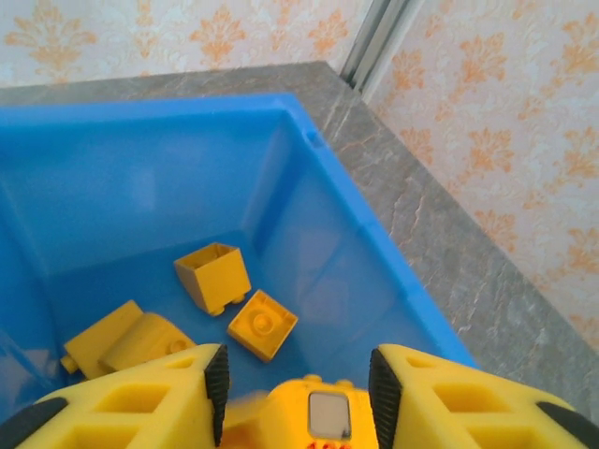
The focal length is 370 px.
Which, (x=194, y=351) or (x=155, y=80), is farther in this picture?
(x=155, y=80)

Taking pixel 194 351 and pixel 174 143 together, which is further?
pixel 174 143

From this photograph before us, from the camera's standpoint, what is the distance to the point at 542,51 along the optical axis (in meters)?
0.335

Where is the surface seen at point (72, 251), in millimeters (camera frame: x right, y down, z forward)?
(-123, 14, 202)

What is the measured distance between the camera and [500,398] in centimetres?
6.4

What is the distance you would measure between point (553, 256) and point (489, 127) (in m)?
0.150

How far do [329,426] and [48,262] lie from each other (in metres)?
0.170

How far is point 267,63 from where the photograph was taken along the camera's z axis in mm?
419

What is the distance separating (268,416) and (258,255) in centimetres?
12.3

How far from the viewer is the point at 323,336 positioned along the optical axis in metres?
0.213

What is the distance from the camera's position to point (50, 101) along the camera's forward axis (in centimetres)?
29.4

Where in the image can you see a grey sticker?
(318, 411)

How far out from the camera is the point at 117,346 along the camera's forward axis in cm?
18.3

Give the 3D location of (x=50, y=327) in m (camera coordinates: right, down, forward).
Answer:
(-0.125, 0.052, 0.186)

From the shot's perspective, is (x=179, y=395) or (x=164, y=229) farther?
(x=164, y=229)

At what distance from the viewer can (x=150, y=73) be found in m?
0.349

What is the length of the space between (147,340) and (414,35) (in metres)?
0.434

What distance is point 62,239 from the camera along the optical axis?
192 millimetres
